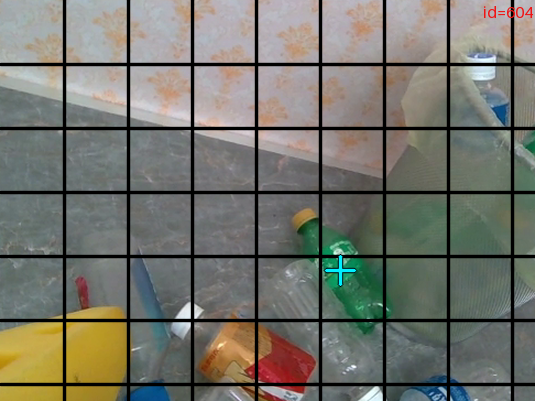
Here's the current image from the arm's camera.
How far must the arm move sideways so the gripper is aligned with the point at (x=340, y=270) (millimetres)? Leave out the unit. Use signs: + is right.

+3

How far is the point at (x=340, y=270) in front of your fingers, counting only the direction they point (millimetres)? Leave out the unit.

314

